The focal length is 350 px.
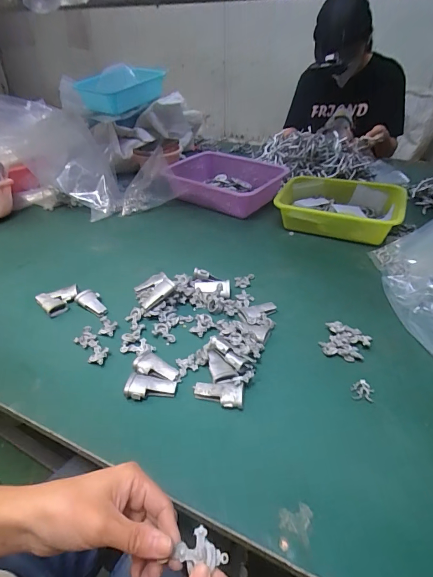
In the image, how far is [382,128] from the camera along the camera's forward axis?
1.058 m

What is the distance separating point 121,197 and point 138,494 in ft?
2.634

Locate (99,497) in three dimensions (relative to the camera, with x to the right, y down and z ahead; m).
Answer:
(-0.086, 0.154, 0.256)

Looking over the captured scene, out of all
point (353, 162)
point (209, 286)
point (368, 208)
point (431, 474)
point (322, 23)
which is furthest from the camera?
point (322, 23)

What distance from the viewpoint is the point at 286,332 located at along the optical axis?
554 millimetres

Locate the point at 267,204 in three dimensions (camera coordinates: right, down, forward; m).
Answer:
(0.129, -0.211, 0.875)

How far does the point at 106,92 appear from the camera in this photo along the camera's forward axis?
95.5cm

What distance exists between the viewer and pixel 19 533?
0.250 metres

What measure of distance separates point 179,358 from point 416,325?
372mm

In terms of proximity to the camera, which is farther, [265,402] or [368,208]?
[368,208]

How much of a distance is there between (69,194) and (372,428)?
0.867 metres

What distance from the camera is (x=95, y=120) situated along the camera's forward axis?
103.8 centimetres

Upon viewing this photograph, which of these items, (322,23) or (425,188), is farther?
(322,23)

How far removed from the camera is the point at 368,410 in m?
0.430

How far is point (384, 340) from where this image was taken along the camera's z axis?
526 millimetres

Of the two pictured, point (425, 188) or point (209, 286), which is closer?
point (209, 286)

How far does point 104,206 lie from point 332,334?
26.42 inches

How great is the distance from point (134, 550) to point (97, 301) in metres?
0.425

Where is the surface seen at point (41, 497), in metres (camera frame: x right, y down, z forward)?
(-0.127, 0.152, 0.253)

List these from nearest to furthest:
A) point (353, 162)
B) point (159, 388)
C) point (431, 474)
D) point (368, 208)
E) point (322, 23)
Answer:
point (431, 474) < point (159, 388) < point (368, 208) < point (353, 162) < point (322, 23)

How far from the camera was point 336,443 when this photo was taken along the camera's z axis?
15.58 inches

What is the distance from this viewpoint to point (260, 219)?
34.05 inches

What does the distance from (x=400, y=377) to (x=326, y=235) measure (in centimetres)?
37.7
